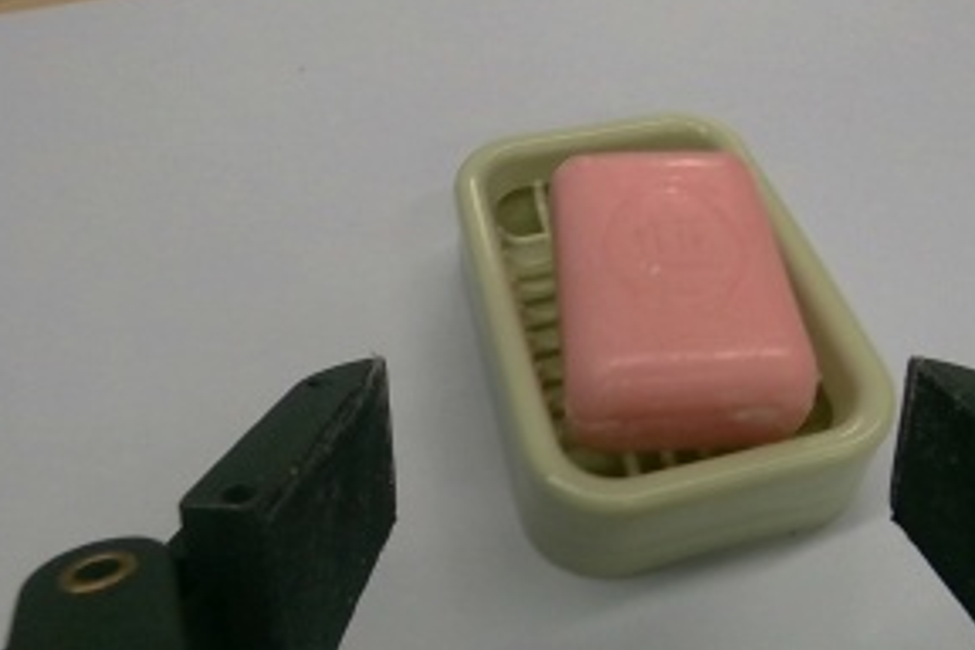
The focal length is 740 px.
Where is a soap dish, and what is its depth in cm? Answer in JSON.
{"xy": [627, 512], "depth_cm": 14.8}
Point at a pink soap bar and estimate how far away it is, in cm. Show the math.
Pixel: (692, 370)
Edge pixels: (558, 307), (791, 292)
Apparent span = sqrt((791 - 558)^2 + (307 - 292)^2) = 233 px
Actual span: about 5.2 cm
Distance from the camera = focal length * actual span / apparent span = 740 * 5.2 / 233 = 16.5 cm
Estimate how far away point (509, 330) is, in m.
0.17
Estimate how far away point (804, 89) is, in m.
0.28
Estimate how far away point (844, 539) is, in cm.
17.4
